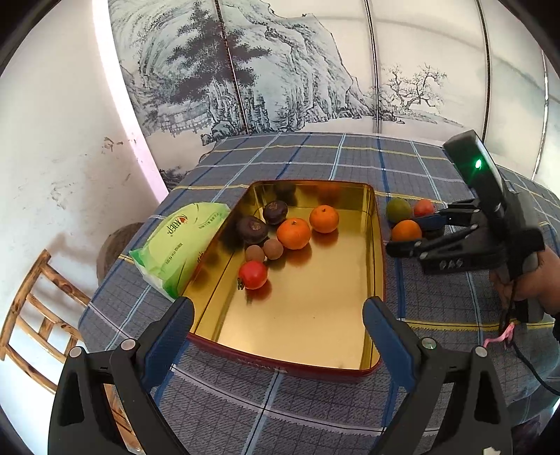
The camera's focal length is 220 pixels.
Find the true width of the red tomato located at (253, 274).
31 millimeters.

i need the depth for the cloth located at (247, 410)
143 millimeters.

How much distance separates the camera from the green fruit located at (397, 210)?
257 millimeters.

Using depth, how far is the green fruit located at (397, 210) from the red tomato located at (253, 274)?
203 millimeters.

